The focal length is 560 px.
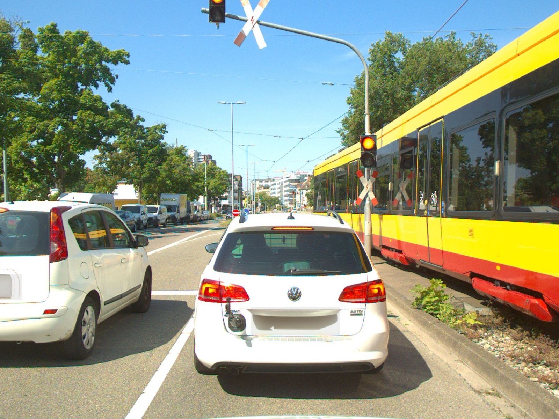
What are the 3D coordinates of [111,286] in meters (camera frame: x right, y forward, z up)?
(-1.92, 6.47, -0.84)

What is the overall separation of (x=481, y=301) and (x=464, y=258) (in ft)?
2.09

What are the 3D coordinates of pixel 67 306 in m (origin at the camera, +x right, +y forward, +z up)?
(-1.98, 5.30, -0.87)

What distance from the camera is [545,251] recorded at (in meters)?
6.15

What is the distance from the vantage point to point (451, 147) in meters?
9.43

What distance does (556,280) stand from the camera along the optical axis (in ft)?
19.7

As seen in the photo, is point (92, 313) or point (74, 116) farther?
point (74, 116)

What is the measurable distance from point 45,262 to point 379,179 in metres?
9.91

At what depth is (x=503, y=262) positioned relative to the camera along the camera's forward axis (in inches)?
279

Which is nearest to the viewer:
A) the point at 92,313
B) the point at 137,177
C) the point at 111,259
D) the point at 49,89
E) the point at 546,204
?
the point at 92,313

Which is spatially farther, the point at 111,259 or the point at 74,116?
the point at 74,116

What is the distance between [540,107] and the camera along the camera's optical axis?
6.15 meters

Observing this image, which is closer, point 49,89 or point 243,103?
point 49,89

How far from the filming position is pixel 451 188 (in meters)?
9.41

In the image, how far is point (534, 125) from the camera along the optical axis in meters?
6.26

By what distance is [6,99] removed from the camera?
78.5 ft

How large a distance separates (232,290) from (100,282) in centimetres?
201

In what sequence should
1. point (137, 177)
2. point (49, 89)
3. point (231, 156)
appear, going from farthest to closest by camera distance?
point (137, 177)
point (231, 156)
point (49, 89)

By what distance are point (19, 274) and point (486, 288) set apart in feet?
18.6

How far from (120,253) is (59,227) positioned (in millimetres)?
1468

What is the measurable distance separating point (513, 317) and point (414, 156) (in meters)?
5.30

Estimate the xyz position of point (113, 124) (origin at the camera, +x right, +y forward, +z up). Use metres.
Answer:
(-9.57, 32.59, 4.68)

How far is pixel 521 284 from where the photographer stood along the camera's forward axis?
21.7 feet
